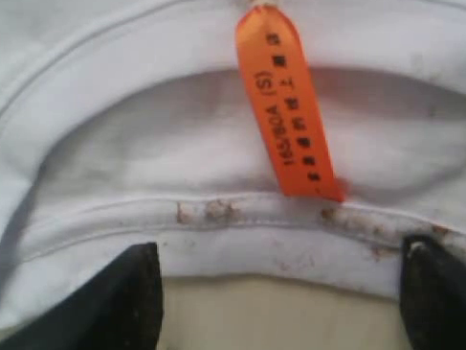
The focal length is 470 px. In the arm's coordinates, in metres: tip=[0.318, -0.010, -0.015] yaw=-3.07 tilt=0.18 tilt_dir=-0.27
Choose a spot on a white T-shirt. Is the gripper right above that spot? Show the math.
White T-shirt: pixel (116, 139)
Where the gripper would land: (285, 260)
Offset right in the image ≈ -0.043 m
Offset up in the image ≈ 0.033 m
Image right, in the arm's axes = (cos(yaw), sin(yaw)) = (cos(-3.07), sin(-3.07)) = (-0.997, -0.072)
Image up, in the arm's axes = (-sin(yaw), cos(yaw)) = (0.072, -0.997)
Move = offset right · image right + offset up · image up = -0.043 · (-0.997, -0.072) + 0.033 · (0.072, -0.997) = (0.045, -0.030) m
New position = tip + move = (0.318, -0.010) + (0.045, -0.030) = (0.363, -0.040) m
Distance to move = √(0.045² + (-0.030)²) = 0.054 m
Lined up (within 0.02 m)? 0.054 ≥ 0.02, so no
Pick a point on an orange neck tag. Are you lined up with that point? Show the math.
Orange neck tag: pixel (275, 72)
Where the gripper would land: (285, 260)
Offset right in the image ≈ -0.001 m
Offset up in the image ≈ 0.052 m
Image right, in the arm's axes = (cos(yaw), sin(yaw)) = (cos(-3.07), sin(-3.07)) = (-0.997, -0.072)
Image up, in the arm's axes = (-sin(yaw), cos(yaw)) = (0.072, -0.997)
Move = offset right · image right + offset up · image up = -0.001 · (-0.997, -0.072) + 0.052 · (0.072, -0.997) = (0.005, -0.052) m
New position = tip + move = (0.318, -0.010) + (0.005, -0.052) = (0.323, -0.062) m
Distance to move = √(0.005² + (-0.052)²) = 0.052 m
Lined up (within 0.02 m)? 0.052 ≥ 0.02, so no
